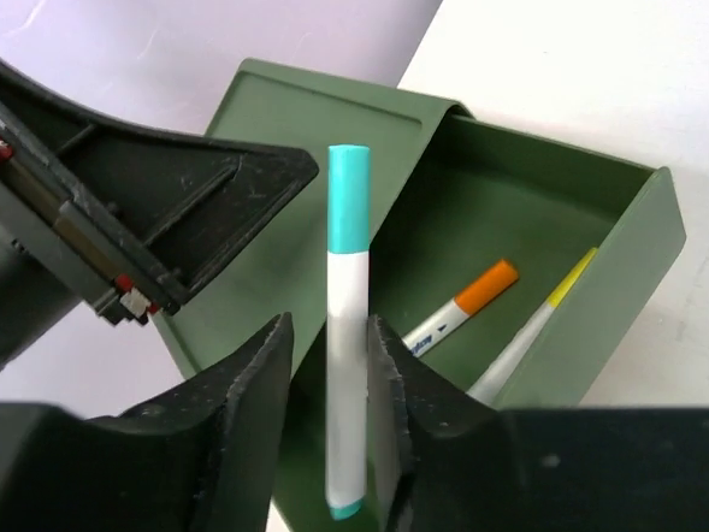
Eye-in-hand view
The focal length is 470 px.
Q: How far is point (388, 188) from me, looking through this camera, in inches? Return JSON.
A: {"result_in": 7.9}
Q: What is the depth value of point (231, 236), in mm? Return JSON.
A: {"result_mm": 180}
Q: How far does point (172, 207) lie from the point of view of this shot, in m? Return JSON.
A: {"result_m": 0.170}
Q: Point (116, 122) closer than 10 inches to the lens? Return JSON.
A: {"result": true}
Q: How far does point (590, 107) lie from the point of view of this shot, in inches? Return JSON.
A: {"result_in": 15.2}
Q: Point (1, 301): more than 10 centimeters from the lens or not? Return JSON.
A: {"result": true}
